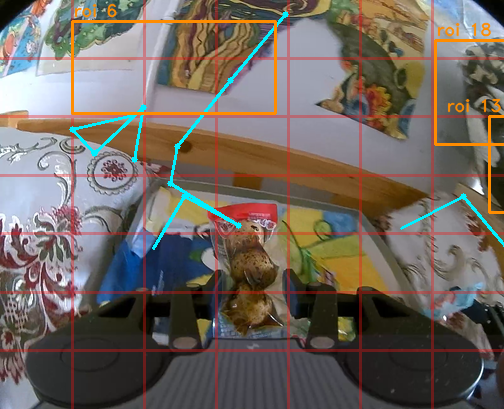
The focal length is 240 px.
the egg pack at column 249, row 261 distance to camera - 15.1 centimeters
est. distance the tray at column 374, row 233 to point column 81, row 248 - 40.9 centimeters
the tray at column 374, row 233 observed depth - 35.4 centimeters
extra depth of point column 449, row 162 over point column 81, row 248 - 29.1 centimeters
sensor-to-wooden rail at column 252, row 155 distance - 35.3 centimeters
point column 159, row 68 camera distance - 32.0 centimeters
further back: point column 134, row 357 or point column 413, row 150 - Point column 413, row 150
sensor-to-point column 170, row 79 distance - 33.3 centimeters
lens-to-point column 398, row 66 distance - 35.0 centimeters
